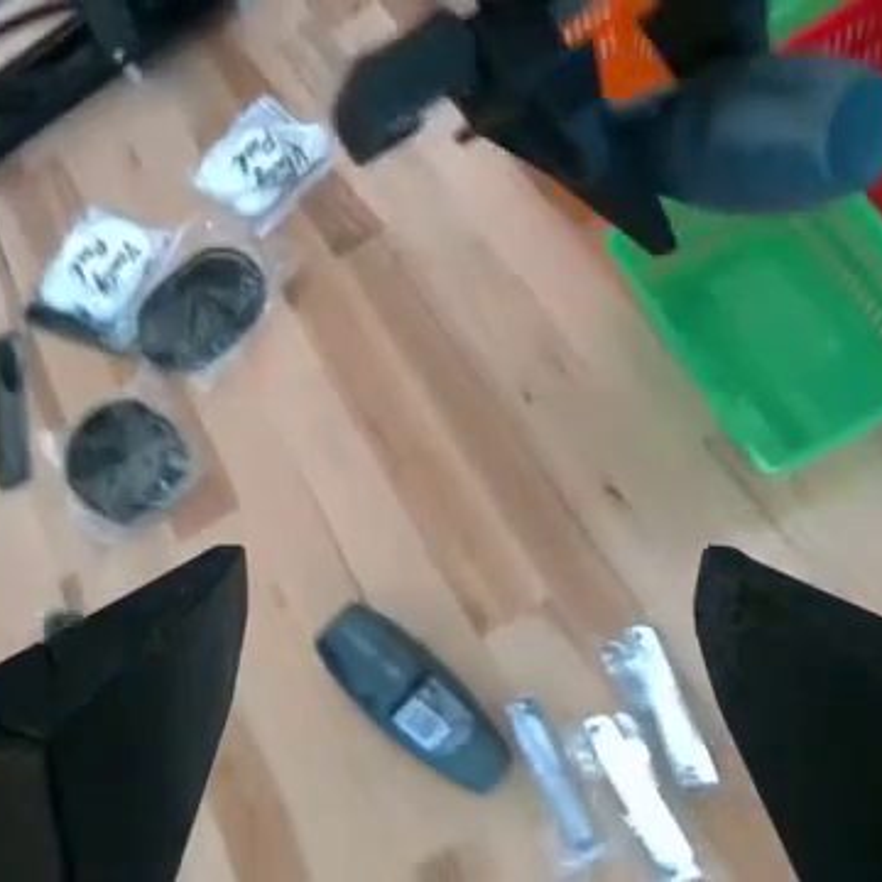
[request] How far is the green tray at (814, 322) from the end effector fingertips? Use cm. No need to be exact.
[reply] 39 centimeters
